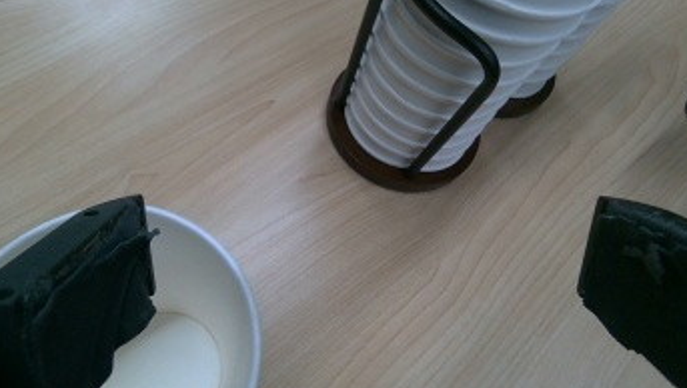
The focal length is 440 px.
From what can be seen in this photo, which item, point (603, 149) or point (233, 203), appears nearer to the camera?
point (233, 203)

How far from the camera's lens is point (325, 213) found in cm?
26.8

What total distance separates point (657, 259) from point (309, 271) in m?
0.196

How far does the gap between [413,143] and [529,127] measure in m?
0.132

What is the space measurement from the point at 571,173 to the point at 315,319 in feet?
0.716

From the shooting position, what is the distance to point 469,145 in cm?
27.1

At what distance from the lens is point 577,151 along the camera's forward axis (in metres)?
0.336

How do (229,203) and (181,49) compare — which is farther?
(181,49)

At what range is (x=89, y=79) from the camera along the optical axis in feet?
0.890

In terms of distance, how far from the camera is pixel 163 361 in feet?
0.696

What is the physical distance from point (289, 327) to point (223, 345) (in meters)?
0.039

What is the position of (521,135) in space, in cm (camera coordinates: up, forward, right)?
(4.4, 33.1, 13.2)

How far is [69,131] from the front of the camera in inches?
9.99

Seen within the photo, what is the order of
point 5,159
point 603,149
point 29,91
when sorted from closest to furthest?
point 5,159, point 29,91, point 603,149

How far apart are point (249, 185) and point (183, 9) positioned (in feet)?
0.492

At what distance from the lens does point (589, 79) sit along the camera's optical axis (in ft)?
1.227

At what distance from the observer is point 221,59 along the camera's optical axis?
30.1cm

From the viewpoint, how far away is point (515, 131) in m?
0.331

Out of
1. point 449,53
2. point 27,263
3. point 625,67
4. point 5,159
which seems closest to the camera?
point 27,263

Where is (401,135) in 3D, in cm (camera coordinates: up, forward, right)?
(3.3, 24.9, 3.2)

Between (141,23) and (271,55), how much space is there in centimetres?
9.3

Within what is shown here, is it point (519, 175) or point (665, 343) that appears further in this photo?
point (519, 175)

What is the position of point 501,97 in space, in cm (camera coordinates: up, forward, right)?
(4.9, 22.4, 7.9)
